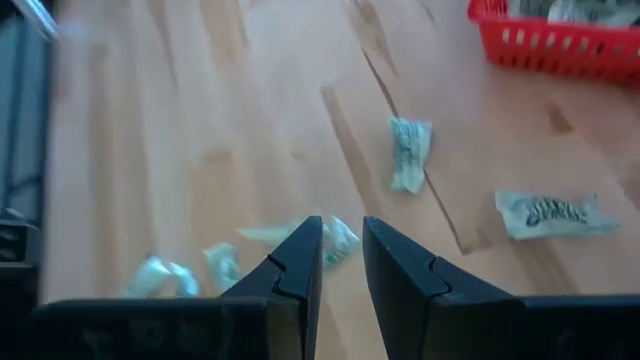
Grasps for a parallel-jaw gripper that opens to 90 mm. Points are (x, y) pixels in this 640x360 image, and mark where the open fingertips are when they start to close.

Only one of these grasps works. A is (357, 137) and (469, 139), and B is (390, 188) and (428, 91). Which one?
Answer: A

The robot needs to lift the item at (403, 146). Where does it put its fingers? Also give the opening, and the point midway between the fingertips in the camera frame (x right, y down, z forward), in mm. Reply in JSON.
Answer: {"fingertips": [[378, 157], [447, 156]], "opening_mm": 44, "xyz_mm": [61, -14, 213]}

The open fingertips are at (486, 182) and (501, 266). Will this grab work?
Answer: No

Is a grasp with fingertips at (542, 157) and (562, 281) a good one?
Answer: Yes

